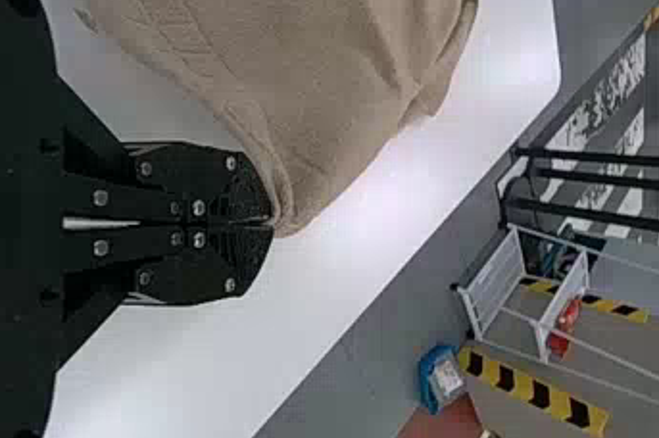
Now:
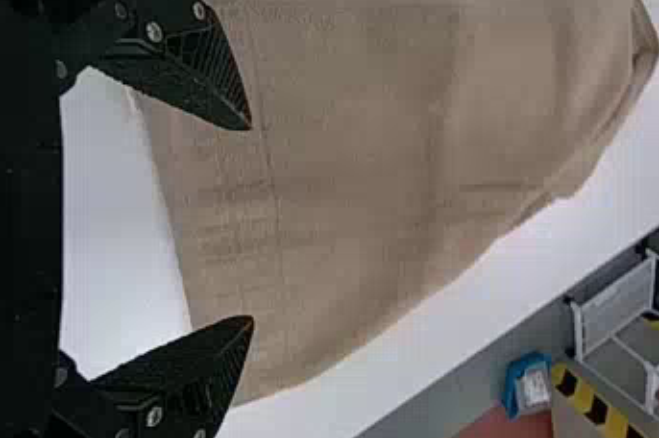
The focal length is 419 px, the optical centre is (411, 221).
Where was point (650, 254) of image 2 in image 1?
[511, 227]
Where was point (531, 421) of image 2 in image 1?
[453, 410]
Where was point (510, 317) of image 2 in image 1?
[372, 287]
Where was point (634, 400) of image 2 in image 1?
[532, 356]
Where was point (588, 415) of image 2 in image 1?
[499, 385]
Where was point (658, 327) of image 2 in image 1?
[535, 288]
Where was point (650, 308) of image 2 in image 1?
[524, 274]
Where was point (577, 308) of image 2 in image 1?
[464, 291]
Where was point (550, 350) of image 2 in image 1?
[453, 340]
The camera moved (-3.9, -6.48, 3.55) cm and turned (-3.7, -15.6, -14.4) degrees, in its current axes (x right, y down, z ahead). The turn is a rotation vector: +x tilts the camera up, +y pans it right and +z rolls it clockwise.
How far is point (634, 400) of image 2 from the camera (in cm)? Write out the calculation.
In image 1: (532, 356)
Lens distortion: small
Without the rotation = (532, 356) rotated by (3.7, 15.6, 14.4) degrees = (624, 383)
Shift in y = 383 - 400 = -17 px
Pixels from centre = 383 - 221 = 162 px
Depth = (focal length * move down - pixels from centre * move ahead) / shift = (419 * (-6.48) - 162 * 3.55) / (-17) = (-2715.12 - 575.1) / (-17) = -3290.22 / (-17) = 193.5 cm
